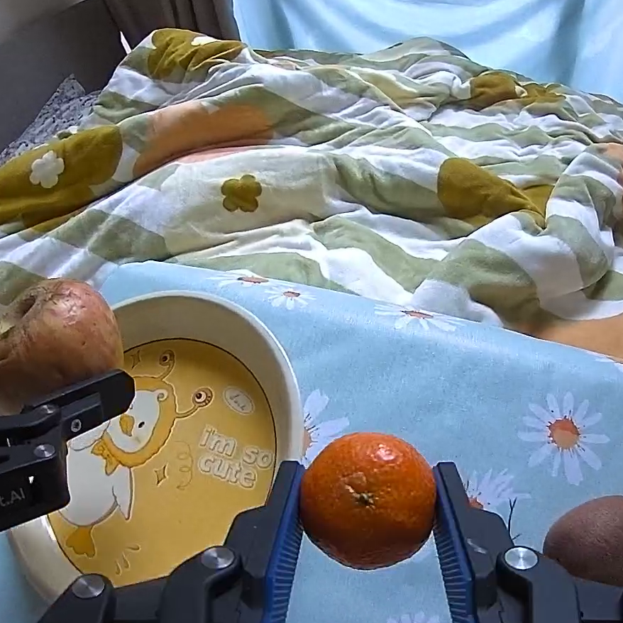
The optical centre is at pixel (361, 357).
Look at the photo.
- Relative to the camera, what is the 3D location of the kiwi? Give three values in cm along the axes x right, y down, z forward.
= (11.0, 7.8, 16.2)
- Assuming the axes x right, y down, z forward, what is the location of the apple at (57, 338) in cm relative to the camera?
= (-11.7, -1.1, 13.7)
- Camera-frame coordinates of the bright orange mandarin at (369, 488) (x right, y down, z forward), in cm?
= (0.1, 2.8, 9.9)
